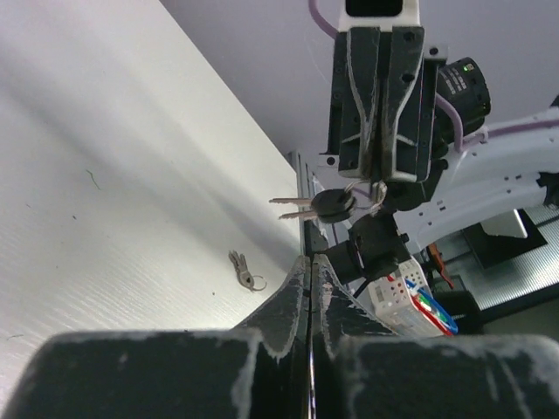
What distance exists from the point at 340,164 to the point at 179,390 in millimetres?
228

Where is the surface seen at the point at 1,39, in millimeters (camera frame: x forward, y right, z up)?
(282, -193, 119)

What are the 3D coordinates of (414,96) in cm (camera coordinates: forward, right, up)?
(24.2, 8.9, 7.5)

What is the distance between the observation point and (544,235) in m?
3.866

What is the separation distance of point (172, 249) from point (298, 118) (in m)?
0.502

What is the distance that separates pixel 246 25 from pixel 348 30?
0.438 metres

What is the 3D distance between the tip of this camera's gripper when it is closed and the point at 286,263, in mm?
378

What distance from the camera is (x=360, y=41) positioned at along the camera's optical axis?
241 millimetres

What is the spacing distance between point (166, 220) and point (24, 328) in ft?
0.495

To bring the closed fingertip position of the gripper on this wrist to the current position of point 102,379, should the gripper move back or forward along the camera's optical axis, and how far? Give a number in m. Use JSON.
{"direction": "back", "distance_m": 0.116}

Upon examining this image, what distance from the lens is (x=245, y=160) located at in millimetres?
561

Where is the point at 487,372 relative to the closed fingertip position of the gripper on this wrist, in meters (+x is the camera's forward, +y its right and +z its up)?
(-0.119, 0.004, 0.005)

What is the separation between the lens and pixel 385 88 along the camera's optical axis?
22.2 centimetres

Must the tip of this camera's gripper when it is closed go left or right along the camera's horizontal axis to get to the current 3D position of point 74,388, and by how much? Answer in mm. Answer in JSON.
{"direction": "left", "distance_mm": 30}

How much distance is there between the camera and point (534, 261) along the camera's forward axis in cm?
378.5

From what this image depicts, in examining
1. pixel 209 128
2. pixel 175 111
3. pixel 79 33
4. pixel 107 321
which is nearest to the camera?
pixel 107 321

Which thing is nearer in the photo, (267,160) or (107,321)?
(107,321)

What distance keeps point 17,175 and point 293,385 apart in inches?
10.09

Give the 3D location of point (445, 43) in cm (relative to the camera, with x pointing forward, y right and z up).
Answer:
(64.8, 29.9, 29.9)

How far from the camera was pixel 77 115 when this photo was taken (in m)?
0.310

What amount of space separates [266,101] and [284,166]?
0.140 meters

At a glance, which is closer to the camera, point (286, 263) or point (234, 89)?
point (286, 263)

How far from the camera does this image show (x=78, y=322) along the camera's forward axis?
23.4 centimetres

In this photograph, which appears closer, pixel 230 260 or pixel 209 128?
pixel 230 260

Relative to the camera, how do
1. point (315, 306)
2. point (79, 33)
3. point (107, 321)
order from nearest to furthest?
point (315, 306) < point (107, 321) < point (79, 33)

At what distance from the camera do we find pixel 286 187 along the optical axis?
0.662 m

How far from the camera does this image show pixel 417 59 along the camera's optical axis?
0.228m
